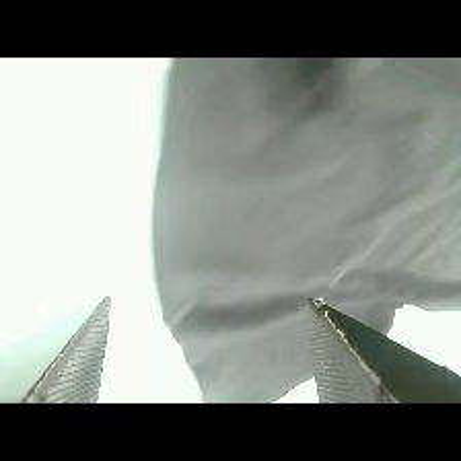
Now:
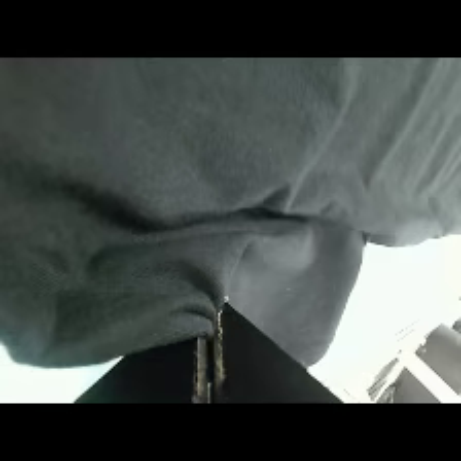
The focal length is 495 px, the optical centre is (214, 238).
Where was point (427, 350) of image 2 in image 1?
out of view
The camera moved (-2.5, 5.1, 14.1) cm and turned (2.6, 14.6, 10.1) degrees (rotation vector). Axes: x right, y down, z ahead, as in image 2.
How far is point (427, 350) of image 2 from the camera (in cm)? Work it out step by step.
In image 1: out of view, so can't triangulate
Depth by eye ~ 65.2 cm
